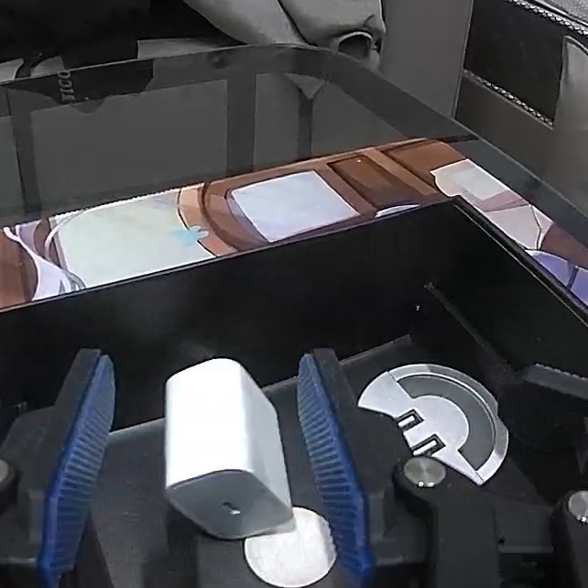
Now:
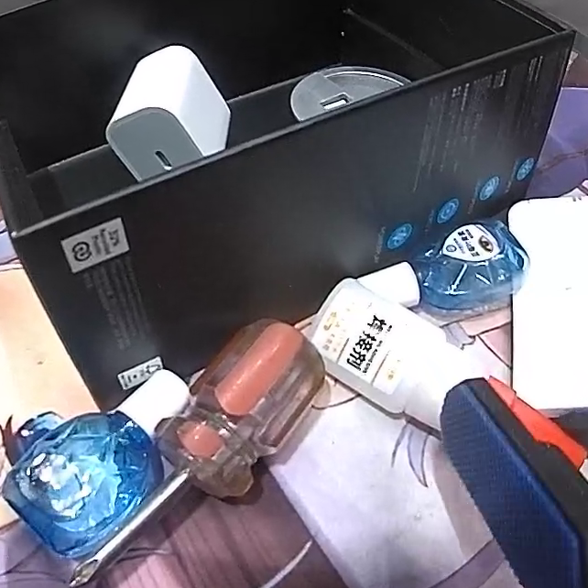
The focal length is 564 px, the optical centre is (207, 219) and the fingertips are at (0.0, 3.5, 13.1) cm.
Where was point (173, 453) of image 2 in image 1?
out of view
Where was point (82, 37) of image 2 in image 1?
[124, 320]
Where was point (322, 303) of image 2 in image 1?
out of view
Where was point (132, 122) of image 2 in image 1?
[197, 483]
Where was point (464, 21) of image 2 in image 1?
[550, 336]
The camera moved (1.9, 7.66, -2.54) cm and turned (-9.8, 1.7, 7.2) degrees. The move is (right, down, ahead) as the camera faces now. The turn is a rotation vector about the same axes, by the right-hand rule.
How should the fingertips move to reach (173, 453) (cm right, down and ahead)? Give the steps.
In image 1: out of view, so can't triangulate
Depth ~ 12.3 cm
Right of the camera ~ -0.8 cm
Down from the camera ~ 5.5 cm
Offset = (right, down, depth) - fingertips = (-0.8, 5.5, 12.3) - (0.0, 3.5, 13.1) = (-0.8, 2.0, -0.8) cm
Would closing now pinch that exact spot? maybe
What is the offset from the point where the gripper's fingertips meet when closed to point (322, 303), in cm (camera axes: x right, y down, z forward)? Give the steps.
In image 1: out of view, so can't triangulate
Depth ~ 15.3 cm
Right of the camera = (x - centre x) * depth / focal length = (322 - 207) * 15.3 / 564 = 3.1 cm
Down from the camera = (y - centre y) * depth / focal length = (303 - 219) * 15.3 / 564 = 2.3 cm
Offset = (right, down, depth) - fingertips = (3.1, 2.3, 15.3) - (0.0, 3.5, 13.1) = (3.1, -1.2, 2.2) cm
Would closing now pinch that exact spot? no
